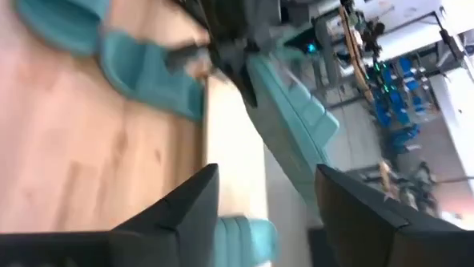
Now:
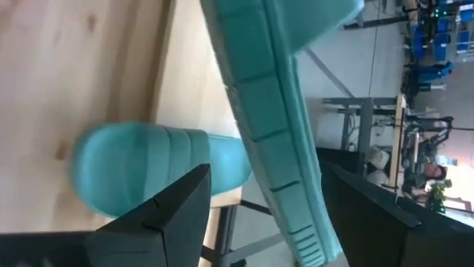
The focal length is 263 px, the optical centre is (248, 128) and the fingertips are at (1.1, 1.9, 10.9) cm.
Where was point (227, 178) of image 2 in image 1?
[259, 251]
